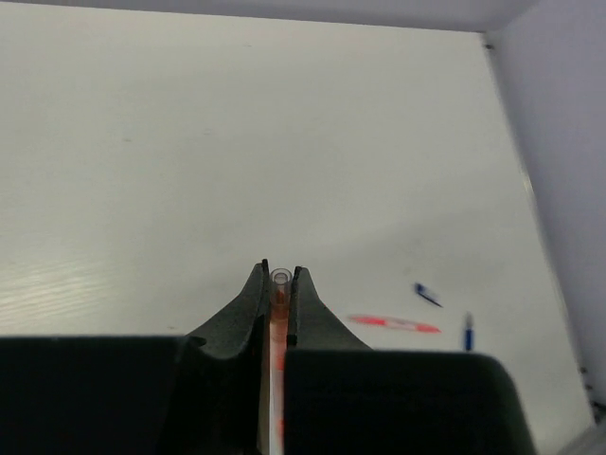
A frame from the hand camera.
Between the point at 418,81 and the point at 232,95, the more distant from the lens is the point at 418,81.
The point at 77,297 lies at roughly 335 millimetres from the camera.
The distance between the lens and the point at 359,300 is 458 millimetres.
The point at 232,95 and the point at 22,191 are 232 millimetres apart.
In camera coordinates, the point at 22,191 has a depth of 330 millimetres.
